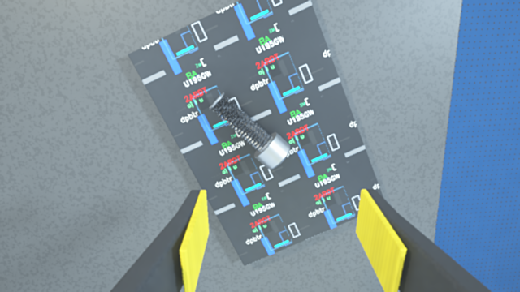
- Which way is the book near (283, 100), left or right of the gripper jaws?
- Right.
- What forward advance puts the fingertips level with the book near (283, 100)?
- 0.128 meters.
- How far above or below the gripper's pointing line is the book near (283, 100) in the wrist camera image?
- 0.018 meters up.
